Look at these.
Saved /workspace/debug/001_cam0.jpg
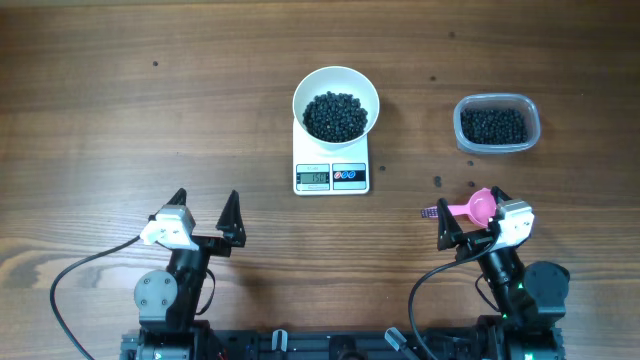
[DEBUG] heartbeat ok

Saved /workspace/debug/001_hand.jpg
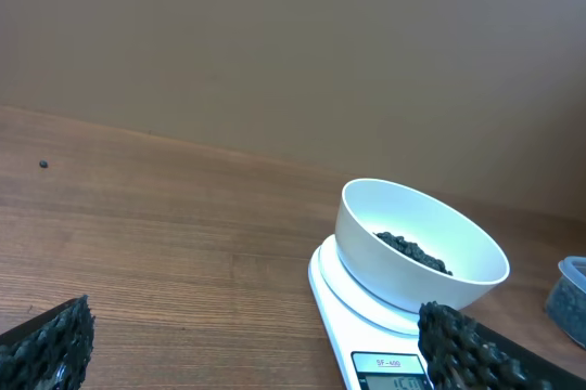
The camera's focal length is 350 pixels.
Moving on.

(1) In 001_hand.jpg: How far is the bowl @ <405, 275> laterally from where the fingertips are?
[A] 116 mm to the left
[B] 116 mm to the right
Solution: B
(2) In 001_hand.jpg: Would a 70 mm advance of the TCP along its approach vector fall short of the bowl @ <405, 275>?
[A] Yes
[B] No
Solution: A
